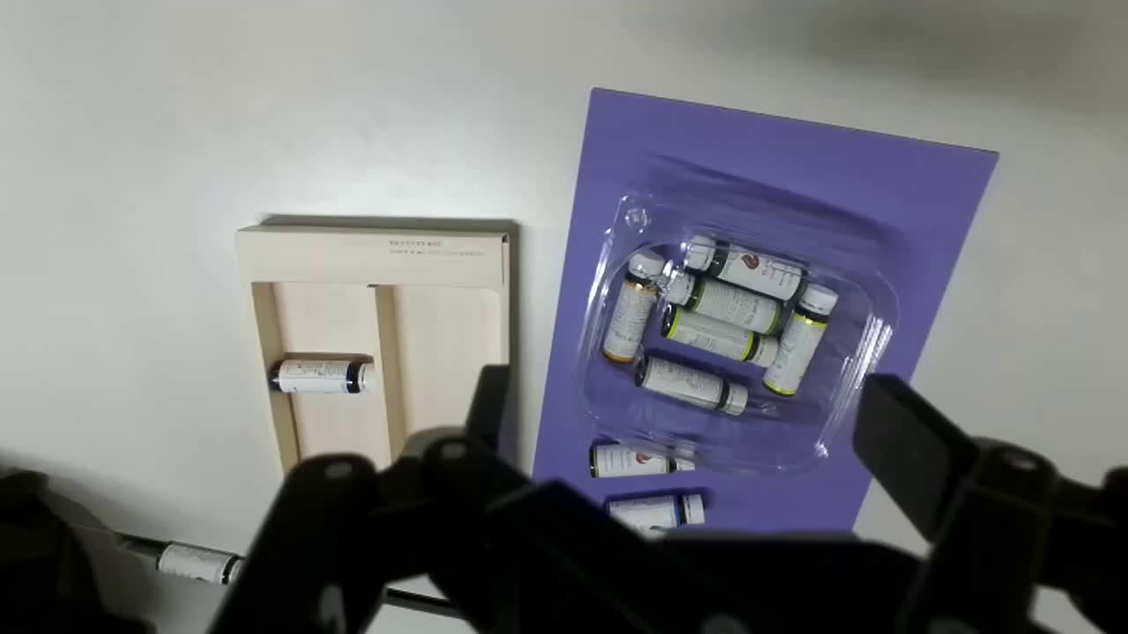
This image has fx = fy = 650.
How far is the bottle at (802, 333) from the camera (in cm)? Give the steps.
True size ≈ 8.1 cm
Endpoints: (775, 393), (824, 287)
Size in the image = √((824 − 775)² + (393 − 287)²) = 117 px
Depth = focal length × true size ÷ size in the image = 650 × 8.1 ÷ 117 = 45.0 cm
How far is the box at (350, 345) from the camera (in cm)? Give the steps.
True size ≈ 18.4 cm
Endpoints: (256, 345), (510, 345)
Size in the image = 510 − 256 = 254 px
Depth = focal length × true size ÷ size in the image = 650 × 18.4 ÷ 254 = 47.1 cm
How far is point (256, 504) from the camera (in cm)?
54.7
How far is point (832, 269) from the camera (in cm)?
43.6
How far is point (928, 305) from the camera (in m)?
0.444
